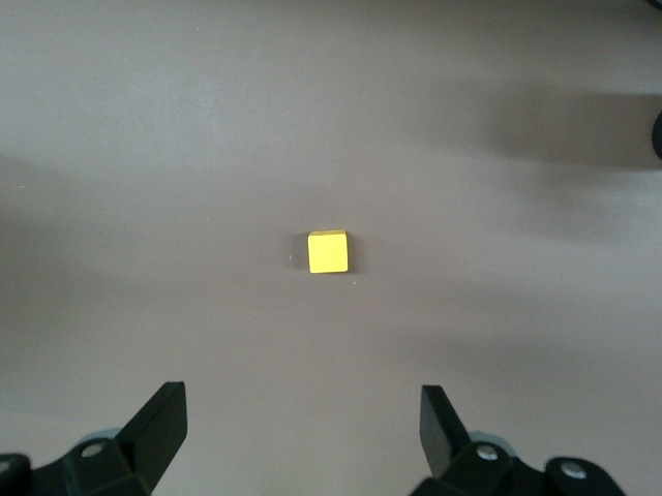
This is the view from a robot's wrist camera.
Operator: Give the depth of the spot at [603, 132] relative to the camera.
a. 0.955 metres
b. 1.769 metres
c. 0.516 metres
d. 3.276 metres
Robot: c.
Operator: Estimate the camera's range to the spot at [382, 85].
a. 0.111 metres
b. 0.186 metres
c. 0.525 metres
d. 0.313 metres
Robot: c.
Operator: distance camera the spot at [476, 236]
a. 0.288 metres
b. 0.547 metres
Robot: b.
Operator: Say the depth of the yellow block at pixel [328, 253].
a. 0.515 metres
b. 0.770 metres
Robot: a.
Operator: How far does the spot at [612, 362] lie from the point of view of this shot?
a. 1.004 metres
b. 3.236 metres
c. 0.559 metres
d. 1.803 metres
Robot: c.
